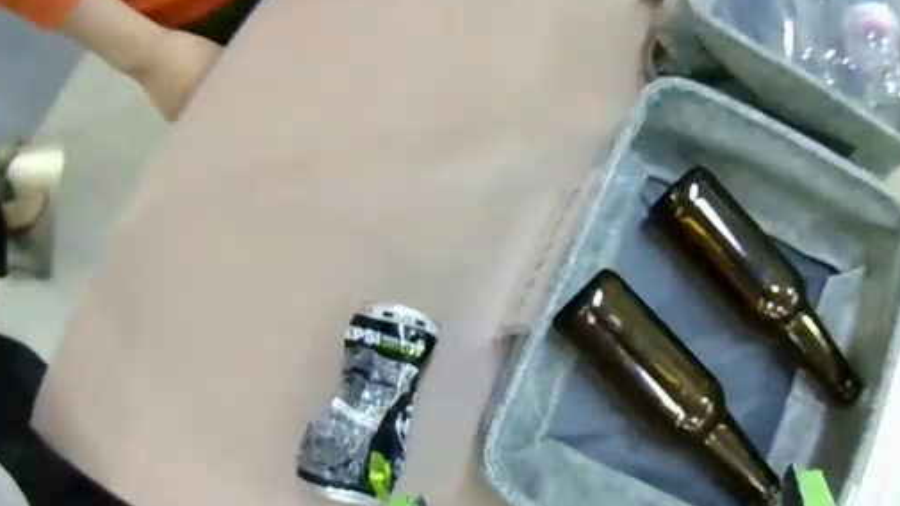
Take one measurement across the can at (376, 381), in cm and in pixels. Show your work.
Actual span ≈ 12.4 cm
Edges: (337, 499), (402, 304)
Apparent span = sqrt((402 - 337)^2 + (499 - 304)^2) = 206 px
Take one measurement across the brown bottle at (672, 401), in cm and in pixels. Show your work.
Actual span ≈ 4.6 cm
Edges: (655, 419), (705, 368)
Apparent span = sqrt((705 - 655)^2 + (419 - 368)^2) = 71 px
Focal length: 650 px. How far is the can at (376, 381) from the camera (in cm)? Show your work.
Distance from the camera = focal length * actual span / apparent span = 650 * 12.4 / 206 = 39.1 cm
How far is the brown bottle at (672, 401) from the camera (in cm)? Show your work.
Distance from the camera = focal length * actual span / apparent span = 650 * 4.6 / 71 = 42.1 cm
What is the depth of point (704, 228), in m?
0.408
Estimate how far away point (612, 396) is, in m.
0.430
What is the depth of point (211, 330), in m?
0.436
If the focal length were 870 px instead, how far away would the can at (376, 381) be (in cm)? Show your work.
Distance from the camera = focal length * actual span / apparent span = 870 * 12.4 / 206 = 52.4 cm
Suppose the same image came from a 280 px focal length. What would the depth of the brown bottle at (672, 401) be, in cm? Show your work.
Distance from the camera = focal length * actual span / apparent span = 280 * 4.6 / 71 = 18.1 cm
